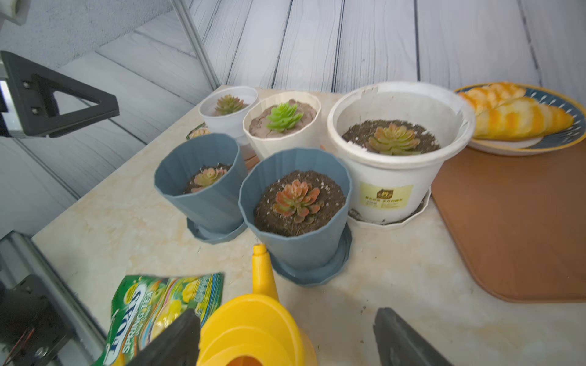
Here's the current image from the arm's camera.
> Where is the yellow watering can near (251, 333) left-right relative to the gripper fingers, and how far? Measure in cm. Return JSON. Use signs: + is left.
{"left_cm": 3.1}
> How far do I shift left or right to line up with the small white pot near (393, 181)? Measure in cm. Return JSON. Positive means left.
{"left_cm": -12.4}
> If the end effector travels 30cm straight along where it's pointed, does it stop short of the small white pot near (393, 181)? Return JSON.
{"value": false}
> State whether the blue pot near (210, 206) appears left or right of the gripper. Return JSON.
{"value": "left"}
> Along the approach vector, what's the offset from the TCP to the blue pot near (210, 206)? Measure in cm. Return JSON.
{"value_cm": 19.7}
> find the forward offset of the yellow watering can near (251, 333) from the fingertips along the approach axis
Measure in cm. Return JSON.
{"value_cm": 3.9}
